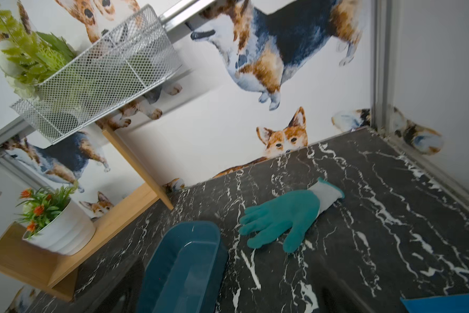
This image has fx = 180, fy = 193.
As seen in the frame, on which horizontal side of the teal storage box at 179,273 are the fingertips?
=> right
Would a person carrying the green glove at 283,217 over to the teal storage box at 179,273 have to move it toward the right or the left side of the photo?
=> left
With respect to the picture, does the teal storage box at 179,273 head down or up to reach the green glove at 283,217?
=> up
